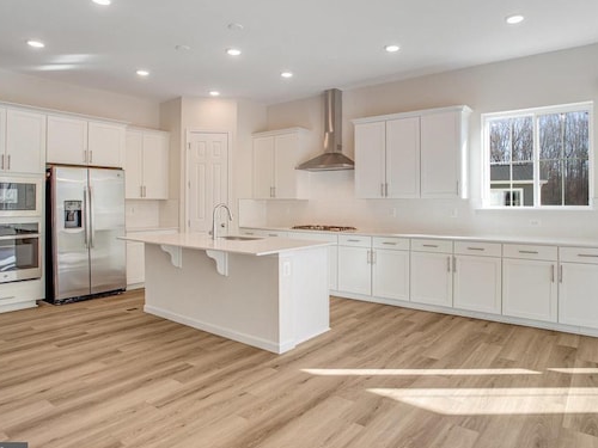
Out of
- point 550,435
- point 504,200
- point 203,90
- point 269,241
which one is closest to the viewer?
point 550,435

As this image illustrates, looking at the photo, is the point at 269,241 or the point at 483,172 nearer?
the point at 269,241

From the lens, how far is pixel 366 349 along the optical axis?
3.52 meters

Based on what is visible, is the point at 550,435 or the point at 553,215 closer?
the point at 550,435

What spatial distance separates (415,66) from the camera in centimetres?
485

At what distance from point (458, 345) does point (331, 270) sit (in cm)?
232

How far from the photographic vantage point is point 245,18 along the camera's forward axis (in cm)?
371

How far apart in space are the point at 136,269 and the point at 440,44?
5114 millimetres

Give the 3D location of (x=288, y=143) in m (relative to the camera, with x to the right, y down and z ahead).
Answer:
(-0.15, -1.26, 6.30)

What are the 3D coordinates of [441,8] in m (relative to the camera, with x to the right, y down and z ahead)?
(1.25, -1.88, 3.39)

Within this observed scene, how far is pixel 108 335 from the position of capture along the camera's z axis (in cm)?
408

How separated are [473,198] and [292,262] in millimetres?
2623

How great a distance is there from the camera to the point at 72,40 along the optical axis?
429 cm

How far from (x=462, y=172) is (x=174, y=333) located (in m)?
3.65

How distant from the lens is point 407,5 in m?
3.36

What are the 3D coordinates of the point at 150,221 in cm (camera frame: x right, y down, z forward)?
(-242, -5, 678)

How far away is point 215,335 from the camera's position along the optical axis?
3999 mm

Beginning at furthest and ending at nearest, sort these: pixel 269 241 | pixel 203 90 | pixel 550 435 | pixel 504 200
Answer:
1. pixel 203 90
2. pixel 504 200
3. pixel 269 241
4. pixel 550 435

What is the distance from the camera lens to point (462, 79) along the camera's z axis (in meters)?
4.89

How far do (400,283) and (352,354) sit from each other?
67.2 inches

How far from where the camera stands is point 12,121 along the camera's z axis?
16.3 ft

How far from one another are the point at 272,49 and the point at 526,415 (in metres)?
4.09

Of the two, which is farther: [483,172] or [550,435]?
[483,172]
